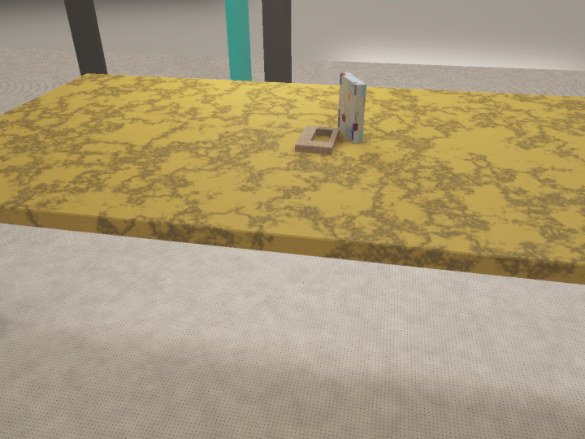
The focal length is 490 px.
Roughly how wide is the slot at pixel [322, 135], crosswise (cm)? Approx. 3.3 cm
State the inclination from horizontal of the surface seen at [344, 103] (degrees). Approx. 90 deg
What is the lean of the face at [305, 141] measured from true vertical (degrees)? Approx. 89 deg
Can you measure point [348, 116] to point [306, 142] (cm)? Approx. 9.9 cm
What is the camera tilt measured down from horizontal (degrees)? Approx. 31 deg
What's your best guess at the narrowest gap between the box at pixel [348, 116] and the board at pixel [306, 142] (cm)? Approx. 0.7 cm
